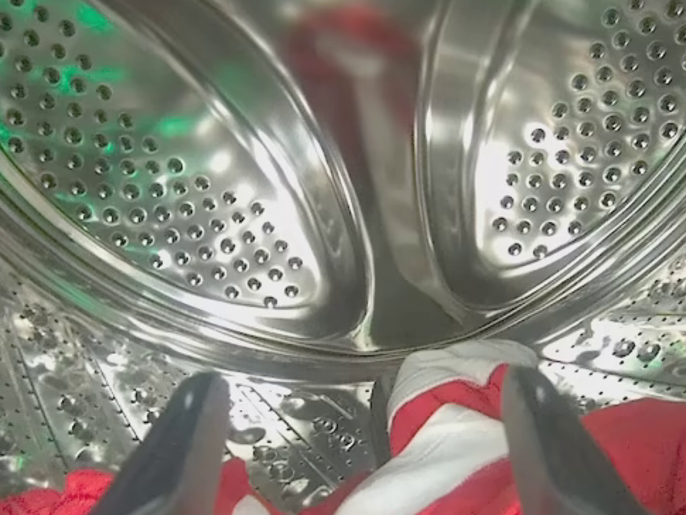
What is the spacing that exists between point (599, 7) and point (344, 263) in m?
0.21

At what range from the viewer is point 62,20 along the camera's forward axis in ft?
1.30

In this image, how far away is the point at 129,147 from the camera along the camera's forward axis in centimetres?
42.8

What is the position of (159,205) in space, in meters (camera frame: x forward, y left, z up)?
(0.443, 0.115, 0.031)

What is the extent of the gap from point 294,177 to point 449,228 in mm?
101

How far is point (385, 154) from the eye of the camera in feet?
1.37

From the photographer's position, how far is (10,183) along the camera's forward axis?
1.402 ft

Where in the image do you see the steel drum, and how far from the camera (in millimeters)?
(136, 150), 427 millimeters

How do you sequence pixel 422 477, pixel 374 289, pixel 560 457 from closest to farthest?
pixel 560 457 → pixel 422 477 → pixel 374 289

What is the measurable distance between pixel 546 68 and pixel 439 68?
0.06 meters

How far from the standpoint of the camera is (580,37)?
1.260 ft

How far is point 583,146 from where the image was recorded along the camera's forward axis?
0.41 m

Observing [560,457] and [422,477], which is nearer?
[560,457]

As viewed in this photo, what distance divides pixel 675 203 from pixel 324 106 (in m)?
0.21

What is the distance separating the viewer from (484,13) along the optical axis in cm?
38.0

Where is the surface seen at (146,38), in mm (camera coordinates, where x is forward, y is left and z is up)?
(400, 109, 120)

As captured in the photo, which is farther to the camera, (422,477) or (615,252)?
(615,252)

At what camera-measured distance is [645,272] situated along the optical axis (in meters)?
0.40
